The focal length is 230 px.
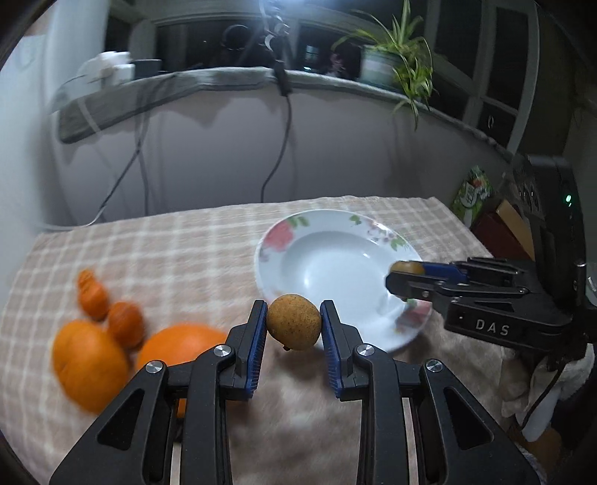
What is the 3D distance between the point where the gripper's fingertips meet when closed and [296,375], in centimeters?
7.0

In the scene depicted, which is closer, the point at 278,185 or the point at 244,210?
the point at 244,210

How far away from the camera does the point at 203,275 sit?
0.220 meters

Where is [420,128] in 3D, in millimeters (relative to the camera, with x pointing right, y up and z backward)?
(326, 311, -469)

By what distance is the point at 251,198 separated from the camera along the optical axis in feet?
1.591

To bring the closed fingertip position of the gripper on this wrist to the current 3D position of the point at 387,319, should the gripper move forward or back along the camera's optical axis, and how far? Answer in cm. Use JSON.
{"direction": "forward", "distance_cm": 6.1}

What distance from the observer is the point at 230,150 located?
15.68 inches

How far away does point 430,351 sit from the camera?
178mm

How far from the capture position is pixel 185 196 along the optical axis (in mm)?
429

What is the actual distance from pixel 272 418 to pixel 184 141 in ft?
1.416

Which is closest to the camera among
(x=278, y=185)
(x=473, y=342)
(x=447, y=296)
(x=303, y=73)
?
(x=447, y=296)

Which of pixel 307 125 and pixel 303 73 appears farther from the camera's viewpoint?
pixel 307 125

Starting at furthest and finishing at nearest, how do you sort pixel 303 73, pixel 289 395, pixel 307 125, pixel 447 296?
pixel 307 125 > pixel 303 73 > pixel 289 395 > pixel 447 296

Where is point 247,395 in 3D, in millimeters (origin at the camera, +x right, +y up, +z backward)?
(-16, -49, -64)

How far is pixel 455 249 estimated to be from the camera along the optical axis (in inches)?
12.07

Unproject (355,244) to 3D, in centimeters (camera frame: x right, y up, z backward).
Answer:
(7.2, 0.5, -26.4)

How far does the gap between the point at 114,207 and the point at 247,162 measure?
1.015ft

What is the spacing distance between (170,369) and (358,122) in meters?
0.514

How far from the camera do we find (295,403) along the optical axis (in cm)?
14.1

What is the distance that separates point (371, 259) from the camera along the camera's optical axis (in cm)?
25.4

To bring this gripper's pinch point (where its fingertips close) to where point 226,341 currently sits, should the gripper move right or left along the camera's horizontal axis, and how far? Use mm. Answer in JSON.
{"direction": "left", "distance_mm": 27}

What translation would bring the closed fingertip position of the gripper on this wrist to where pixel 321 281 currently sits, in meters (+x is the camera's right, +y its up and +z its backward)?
(0.027, 0.001, -0.096)

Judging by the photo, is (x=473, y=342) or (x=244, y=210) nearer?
(x=473, y=342)

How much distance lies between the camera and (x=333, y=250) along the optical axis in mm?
259

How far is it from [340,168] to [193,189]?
330 mm

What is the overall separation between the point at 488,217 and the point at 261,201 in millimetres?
769

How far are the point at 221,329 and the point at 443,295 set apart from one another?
6.79 inches
